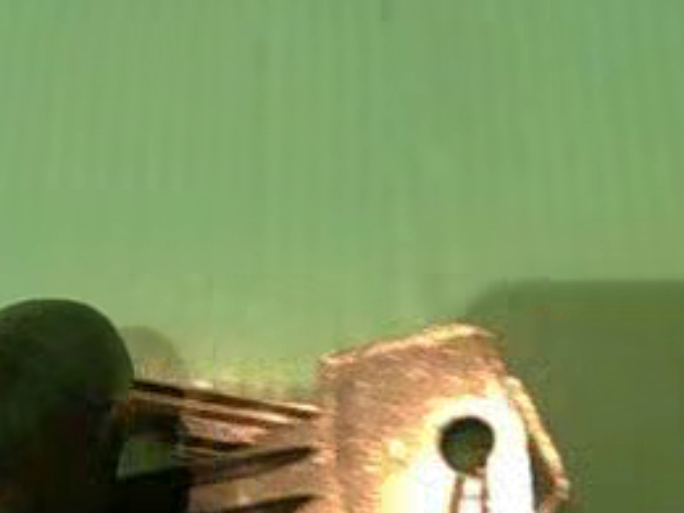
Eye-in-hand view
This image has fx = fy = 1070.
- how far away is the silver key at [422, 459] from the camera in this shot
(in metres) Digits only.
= 0.099
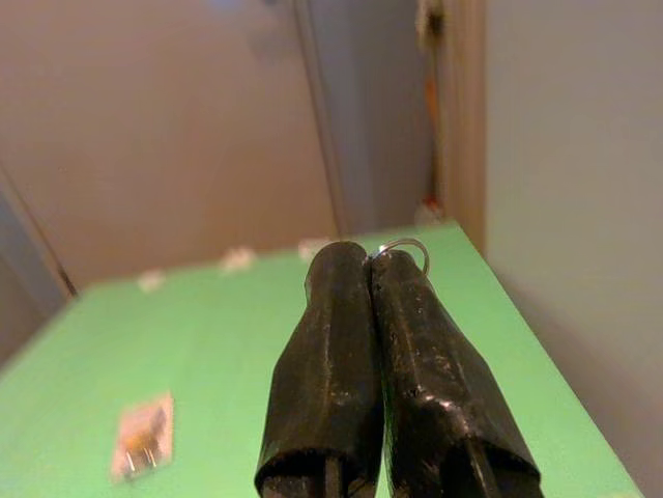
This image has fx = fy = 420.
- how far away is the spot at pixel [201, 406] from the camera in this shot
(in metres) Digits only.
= 0.387
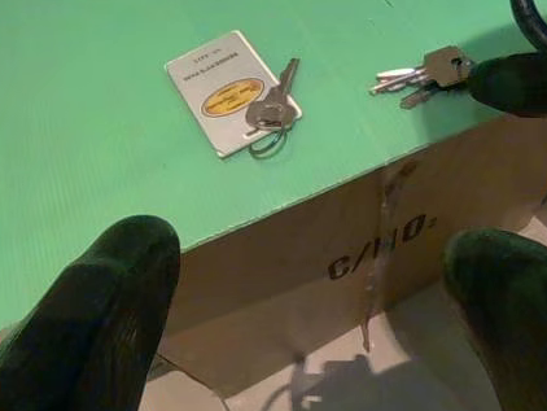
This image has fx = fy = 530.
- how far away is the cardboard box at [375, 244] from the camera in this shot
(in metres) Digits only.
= 0.435
